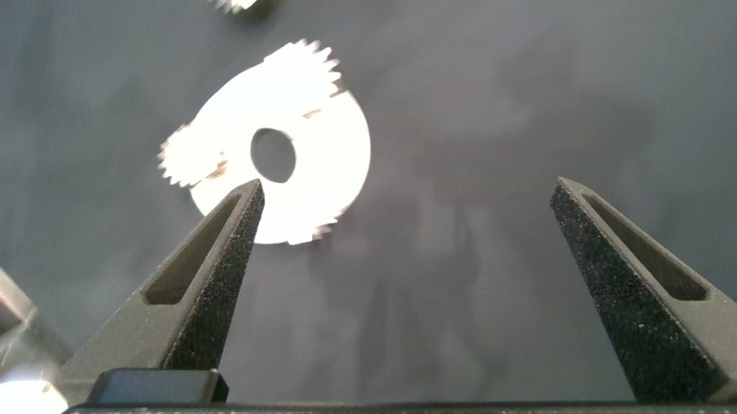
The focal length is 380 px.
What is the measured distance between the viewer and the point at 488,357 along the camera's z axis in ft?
0.980

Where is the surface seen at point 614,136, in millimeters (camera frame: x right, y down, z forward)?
(187, -56, 288)

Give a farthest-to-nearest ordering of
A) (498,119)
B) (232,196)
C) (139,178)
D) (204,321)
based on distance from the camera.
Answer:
1. (139,178)
2. (498,119)
3. (232,196)
4. (204,321)

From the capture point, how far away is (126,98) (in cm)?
31.4

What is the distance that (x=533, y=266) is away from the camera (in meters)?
0.295

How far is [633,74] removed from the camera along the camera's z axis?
0.286 metres

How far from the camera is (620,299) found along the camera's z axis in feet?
0.296

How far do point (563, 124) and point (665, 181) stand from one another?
89mm

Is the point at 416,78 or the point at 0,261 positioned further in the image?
the point at 0,261

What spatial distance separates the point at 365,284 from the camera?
0.304 metres

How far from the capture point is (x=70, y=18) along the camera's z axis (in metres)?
0.316

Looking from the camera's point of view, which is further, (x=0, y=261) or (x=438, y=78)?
(x=0, y=261)

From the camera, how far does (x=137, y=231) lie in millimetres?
317

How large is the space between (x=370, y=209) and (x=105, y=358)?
241mm

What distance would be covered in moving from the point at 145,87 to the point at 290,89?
0.127 metres

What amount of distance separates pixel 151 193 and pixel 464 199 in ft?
0.856

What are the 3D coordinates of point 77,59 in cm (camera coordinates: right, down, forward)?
(-25.2, -12.7, 31.6)

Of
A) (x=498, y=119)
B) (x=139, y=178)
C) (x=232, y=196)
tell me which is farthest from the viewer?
(x=139, y=178)

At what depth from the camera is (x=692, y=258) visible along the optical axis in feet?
0.942

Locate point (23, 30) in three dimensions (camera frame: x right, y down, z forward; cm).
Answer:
(-29.9, -15.1, 31.9)

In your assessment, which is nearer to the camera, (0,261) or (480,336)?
(480,336)

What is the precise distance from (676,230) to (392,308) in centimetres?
23.0

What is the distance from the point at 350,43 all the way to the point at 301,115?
71mm
